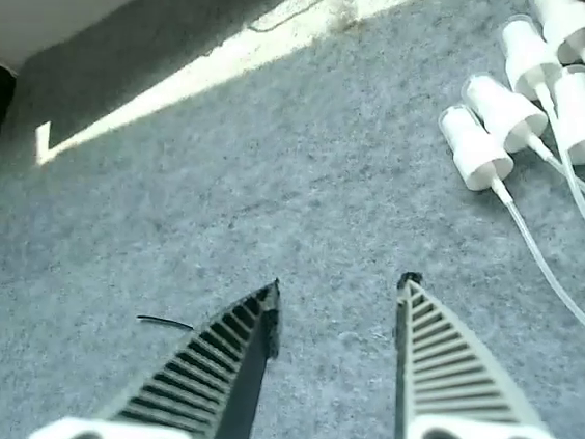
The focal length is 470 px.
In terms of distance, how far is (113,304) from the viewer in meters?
0.340

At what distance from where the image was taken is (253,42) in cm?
35.5

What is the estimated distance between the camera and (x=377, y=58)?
292 millimetres

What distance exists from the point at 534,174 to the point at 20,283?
0.402 m

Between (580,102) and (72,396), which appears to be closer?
(580,102)

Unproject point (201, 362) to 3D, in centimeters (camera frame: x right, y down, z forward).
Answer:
(-1.9, 3.0, 9.9)

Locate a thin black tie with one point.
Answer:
[163,320]

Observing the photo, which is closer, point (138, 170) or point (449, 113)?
point (449, 113)

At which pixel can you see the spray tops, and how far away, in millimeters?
[526,88], 226 millimeters

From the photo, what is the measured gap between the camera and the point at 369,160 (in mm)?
271

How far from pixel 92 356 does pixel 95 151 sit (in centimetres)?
17.9

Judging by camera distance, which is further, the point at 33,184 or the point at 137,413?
the point at 33,184

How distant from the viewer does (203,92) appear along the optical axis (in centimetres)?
36.5

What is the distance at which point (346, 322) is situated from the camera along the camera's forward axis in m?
0.247

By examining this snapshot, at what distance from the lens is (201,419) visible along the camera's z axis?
8.4cm

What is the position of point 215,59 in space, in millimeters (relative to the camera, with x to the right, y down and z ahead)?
(-61, -126, 371)

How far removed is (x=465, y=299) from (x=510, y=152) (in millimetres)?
75

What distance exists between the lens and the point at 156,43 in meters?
0.419

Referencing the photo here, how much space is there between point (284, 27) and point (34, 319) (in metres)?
0.301
